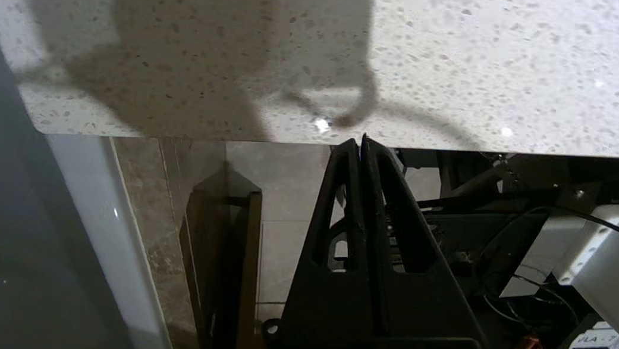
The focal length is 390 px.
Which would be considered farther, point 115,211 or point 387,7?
point 115,211

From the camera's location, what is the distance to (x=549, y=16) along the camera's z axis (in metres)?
0.19

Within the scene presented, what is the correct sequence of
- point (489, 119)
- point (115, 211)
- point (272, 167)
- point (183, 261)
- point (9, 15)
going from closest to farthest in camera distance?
point (9, 15) → point (489, 119) → point (115, 211) → point (183, 261) → point (272, 167)

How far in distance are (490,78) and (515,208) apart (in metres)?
0.24

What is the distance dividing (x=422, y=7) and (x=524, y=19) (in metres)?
0.06

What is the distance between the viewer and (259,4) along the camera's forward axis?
0.589 feet

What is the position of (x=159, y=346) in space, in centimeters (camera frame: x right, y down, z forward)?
(-25.7, 29.7, 67.9)

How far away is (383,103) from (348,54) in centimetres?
3.6

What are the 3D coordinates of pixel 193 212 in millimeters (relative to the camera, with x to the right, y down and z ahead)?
(-189, 63, 645)

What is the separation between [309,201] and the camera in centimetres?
107.4

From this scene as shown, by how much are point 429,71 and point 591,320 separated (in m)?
0.51

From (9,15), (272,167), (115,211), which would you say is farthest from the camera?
(272,167)

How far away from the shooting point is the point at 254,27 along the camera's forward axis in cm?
18.6

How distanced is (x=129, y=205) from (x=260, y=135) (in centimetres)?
32.4

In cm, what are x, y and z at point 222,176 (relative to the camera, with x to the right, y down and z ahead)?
(-20.4, 0.4, 92.1)

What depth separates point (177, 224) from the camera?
0.54 meters

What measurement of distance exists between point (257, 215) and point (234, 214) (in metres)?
0.08

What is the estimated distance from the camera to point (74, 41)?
185 millimetres

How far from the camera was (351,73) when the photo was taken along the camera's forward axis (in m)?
0.20

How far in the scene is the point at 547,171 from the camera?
0.47 meters

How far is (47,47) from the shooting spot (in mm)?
186

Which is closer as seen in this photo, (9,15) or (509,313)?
(9,15)
